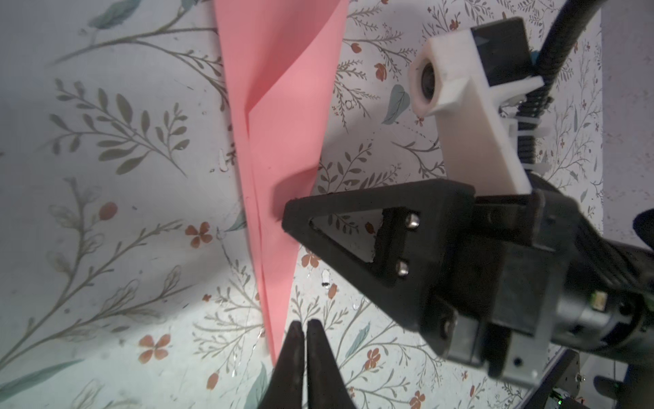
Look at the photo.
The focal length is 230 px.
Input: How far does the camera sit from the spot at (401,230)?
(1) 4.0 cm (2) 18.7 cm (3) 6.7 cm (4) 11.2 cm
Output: 4
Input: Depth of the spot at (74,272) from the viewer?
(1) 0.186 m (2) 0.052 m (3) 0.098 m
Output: 3
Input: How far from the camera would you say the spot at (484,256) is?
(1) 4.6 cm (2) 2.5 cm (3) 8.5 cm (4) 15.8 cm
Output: 3
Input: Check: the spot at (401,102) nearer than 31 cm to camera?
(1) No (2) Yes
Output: 2
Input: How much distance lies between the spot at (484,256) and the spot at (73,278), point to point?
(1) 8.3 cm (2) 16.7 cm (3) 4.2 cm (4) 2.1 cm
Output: 2
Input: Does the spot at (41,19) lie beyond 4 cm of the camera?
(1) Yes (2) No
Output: 1
